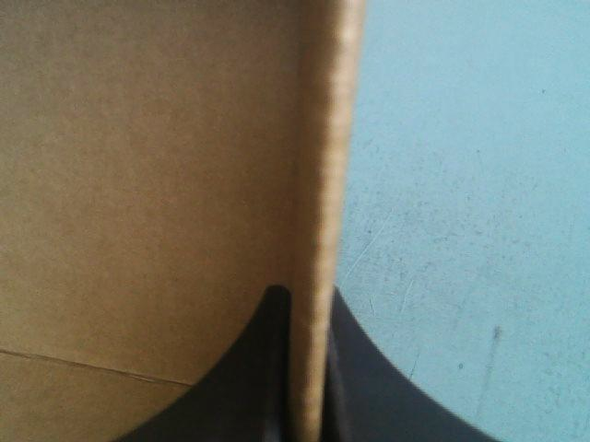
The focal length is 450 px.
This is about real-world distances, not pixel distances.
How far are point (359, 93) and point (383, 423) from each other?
347mm

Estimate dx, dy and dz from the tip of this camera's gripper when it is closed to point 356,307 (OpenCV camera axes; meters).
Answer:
(0.045, 0.048, 0.218)

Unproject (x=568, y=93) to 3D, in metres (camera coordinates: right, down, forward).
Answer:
(0.238, -0.093, 0.399)

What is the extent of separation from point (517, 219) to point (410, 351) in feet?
0.451

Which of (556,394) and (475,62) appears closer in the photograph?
(556,394)

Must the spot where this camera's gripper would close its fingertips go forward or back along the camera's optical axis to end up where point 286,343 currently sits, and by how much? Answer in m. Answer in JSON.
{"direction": "back", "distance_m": 0.030}

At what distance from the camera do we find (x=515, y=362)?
33.8 cm

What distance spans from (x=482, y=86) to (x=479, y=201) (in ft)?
0.340

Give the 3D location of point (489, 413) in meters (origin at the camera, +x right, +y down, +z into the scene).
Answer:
(0.139, 0.153, 0.328)

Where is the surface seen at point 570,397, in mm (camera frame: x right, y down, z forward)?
(201, 144, 334)

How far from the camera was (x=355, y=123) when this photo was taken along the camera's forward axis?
378 millimetres

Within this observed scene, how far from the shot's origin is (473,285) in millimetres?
351

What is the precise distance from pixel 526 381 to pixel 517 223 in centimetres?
11.9

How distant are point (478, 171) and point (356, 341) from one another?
0.322 meters

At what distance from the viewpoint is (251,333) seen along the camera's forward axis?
9.2 cm

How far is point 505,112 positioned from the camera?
391mm

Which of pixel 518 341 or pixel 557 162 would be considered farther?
pixel 557 162

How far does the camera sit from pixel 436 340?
1.111ft

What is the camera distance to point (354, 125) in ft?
1.239

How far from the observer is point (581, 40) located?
414mm

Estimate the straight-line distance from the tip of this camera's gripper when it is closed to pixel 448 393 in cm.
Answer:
25.7

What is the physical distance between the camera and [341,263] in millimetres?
348

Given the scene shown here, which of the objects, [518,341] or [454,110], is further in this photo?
[454,110]

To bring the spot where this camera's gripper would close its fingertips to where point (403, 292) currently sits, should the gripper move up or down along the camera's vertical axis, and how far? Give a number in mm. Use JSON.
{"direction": "down", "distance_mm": 38}
